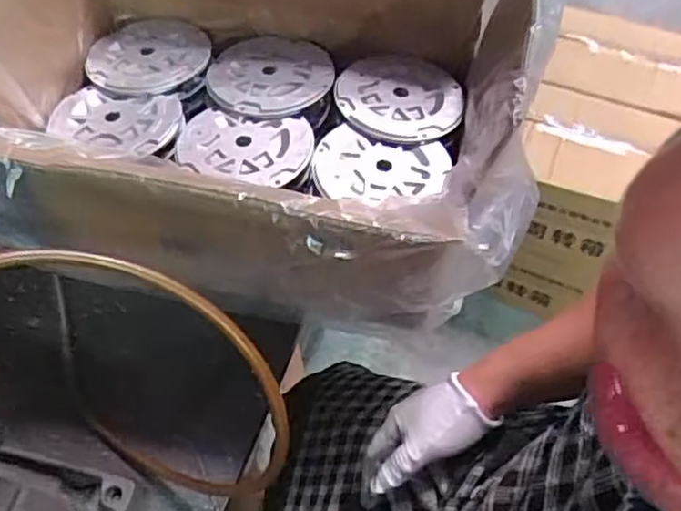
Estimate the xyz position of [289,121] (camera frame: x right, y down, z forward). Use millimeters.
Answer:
(-52, -138, 683)

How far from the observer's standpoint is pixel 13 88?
63.5 cm

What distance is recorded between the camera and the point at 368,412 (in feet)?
2.289

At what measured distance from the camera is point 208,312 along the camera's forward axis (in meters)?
0.480

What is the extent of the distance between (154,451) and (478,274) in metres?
0.392

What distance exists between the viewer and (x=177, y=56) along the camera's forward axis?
727 mm

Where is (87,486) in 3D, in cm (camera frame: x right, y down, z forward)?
(-24.5, 22.4, 63.0)

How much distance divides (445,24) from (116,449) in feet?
1.841

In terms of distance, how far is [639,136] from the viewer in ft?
4.050

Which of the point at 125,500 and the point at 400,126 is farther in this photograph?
the point at 400,126

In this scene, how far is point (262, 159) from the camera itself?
0.657m

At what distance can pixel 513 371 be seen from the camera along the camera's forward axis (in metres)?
0.547

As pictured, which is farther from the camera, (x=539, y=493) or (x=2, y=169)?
(x=2, y=169)

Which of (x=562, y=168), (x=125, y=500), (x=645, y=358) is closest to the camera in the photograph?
(x=645, y=358)

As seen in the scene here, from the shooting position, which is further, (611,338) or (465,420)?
(465,420)

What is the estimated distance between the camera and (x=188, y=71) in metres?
0.719

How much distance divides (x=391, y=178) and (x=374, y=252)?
0.185m

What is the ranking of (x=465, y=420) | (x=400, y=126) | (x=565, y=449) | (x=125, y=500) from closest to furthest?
(x=565, y=449) → (x=465, y=420) → (x=125, y=500) → (x=400, y=126)

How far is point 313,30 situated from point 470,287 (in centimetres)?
38.8

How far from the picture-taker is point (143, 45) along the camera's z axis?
745 millimetres

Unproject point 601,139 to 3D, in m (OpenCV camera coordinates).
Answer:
(0.468, -0.207, 1.206)

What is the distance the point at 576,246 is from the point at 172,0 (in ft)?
2.835

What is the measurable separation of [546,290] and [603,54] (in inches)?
18.79
